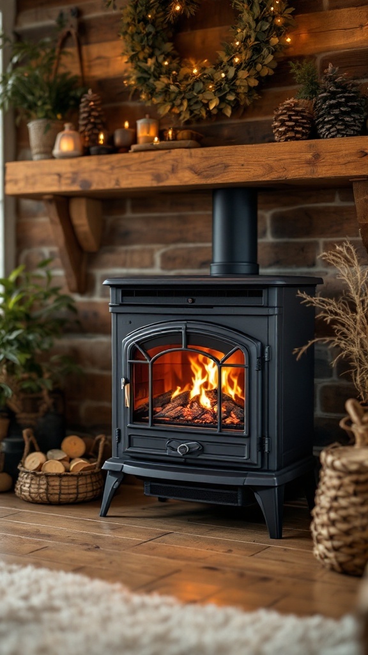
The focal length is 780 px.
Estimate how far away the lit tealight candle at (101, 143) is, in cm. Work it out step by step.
Endpoints: (89, 149), (114, 149)
Physical size ≈ 11.1 cm
Apparent size = 114 − 89 = 25 px
Distance from the camera = focal length × physical size / apparent size = 780 × 11.1 / 25 = 346.3 cm
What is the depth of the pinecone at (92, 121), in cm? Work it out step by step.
Endpoints: (90, 88), (90, 146)
Physical size ≈ 26.0 cm
Apparent size = 146 − 88 = 58 px
Distance from the camera = focal length × physical size / apparent size = 780 × 26.0 / 58 = 349.7 cm
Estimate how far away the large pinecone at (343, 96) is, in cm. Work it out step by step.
Endpoints: (330, 63), (329, 138)
Physical size ≈ 28.0 cm
Apparent size = √((330 − 329)² + (138 − 63)²) = 75 px
Distance from the camera = focal length × physical size / apparent size = 780 × 28.0 / 75 = 291.2 cm
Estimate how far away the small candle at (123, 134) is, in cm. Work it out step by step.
Endpoints: (125, 121), (125, 152)
Physical size ≈ 13.5 cm
Apparent size = 152 − 121 = 31 px
Distance from the camera = focal length × physical size / apparent size = 780 × 13.5 / 31 = 339.7 cm
